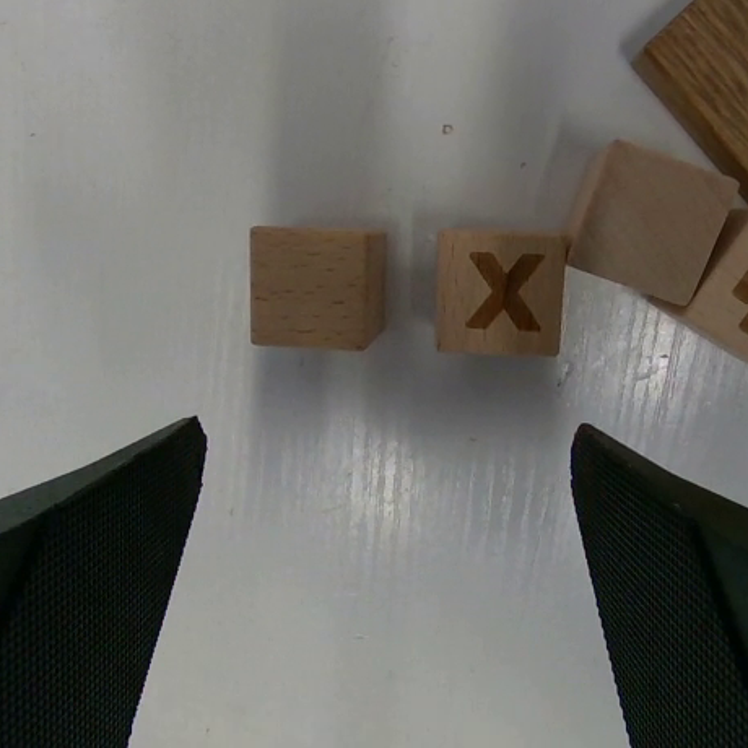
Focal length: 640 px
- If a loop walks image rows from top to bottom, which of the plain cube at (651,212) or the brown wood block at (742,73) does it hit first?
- the brown wood block
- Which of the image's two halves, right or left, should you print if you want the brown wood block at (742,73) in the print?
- right
